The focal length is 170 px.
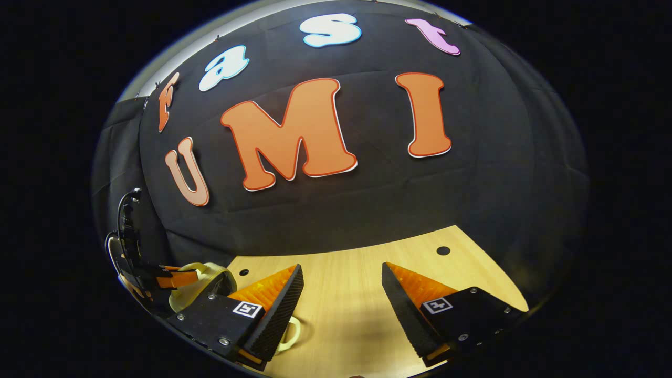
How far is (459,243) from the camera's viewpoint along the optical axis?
0.508 m

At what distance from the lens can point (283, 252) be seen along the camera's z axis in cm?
67.0

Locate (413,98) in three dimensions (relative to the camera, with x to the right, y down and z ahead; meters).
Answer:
(0.215, -0.300, 0.362)

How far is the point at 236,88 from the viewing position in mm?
338

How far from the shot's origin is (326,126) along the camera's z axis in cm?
40.4

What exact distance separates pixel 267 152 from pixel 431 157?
48.8 cm

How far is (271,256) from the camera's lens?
698 millimetres

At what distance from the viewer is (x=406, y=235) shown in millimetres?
622

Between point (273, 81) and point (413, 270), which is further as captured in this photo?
point (413, 270)

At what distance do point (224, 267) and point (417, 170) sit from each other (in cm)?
99.0

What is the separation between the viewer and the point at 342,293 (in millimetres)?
457

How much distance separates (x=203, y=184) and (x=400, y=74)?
29.84 inches

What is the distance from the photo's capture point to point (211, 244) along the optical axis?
64.9 centimetres

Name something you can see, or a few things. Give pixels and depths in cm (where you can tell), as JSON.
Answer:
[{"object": "yellow cup", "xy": [210, 273]}, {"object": "wooden table", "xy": [346, 315], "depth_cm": 36.6}]

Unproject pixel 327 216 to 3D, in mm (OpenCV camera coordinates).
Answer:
(-29, 84, 561)

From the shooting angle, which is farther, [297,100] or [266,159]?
[266,159]

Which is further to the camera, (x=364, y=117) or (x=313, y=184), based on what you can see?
(x=313, y=184)

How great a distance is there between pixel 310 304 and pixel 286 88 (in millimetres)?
721
